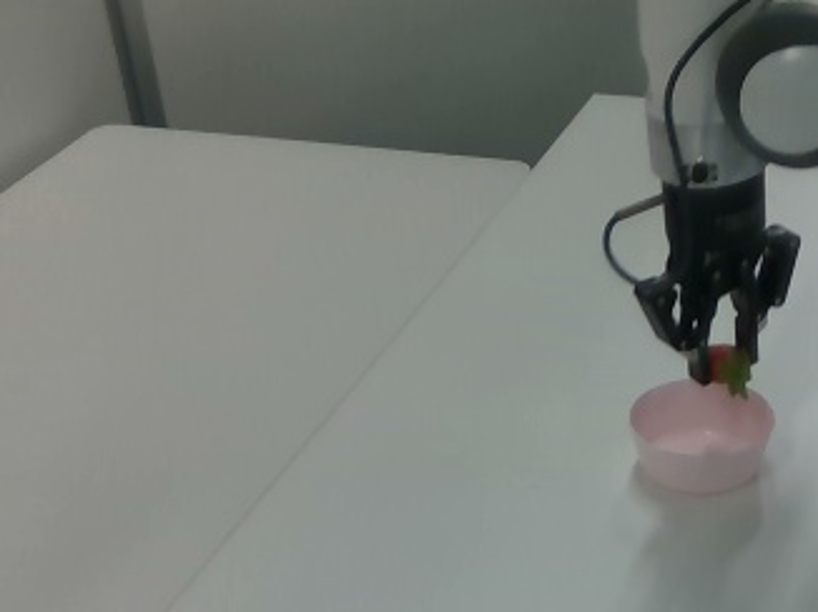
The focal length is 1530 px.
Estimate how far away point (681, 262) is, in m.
1.120
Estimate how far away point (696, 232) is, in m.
1.096
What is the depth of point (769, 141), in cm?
93.2
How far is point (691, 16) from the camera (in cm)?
98.9
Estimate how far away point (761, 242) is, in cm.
114.5
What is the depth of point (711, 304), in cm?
114.3
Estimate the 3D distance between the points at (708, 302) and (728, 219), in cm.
7.6
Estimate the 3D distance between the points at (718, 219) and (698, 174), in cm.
4.7
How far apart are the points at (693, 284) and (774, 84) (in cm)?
24.3
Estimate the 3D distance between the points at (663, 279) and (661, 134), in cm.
11.4
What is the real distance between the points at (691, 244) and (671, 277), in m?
0.032
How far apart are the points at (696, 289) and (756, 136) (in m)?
0.212
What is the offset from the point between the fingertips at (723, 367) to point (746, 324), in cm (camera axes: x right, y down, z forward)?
1.5, -3.1, -1.9
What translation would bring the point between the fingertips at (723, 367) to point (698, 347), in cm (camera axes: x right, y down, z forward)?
-2.5, -1.1, -4.2
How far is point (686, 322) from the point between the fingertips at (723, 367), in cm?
5.8
